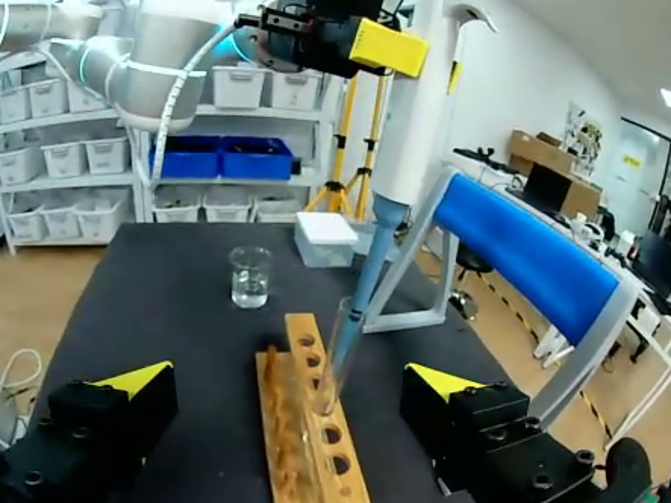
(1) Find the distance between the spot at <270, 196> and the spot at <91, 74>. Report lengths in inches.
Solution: around 78.4 inches
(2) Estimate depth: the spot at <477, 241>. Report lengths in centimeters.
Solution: around 34.4 centimeters
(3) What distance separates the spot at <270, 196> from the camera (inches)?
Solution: around 90.5 inches
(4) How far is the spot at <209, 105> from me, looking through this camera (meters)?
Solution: around 1.555 meters
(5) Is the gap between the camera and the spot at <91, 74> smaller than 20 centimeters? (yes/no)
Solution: no
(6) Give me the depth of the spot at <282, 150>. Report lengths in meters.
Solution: around 2.000 meters
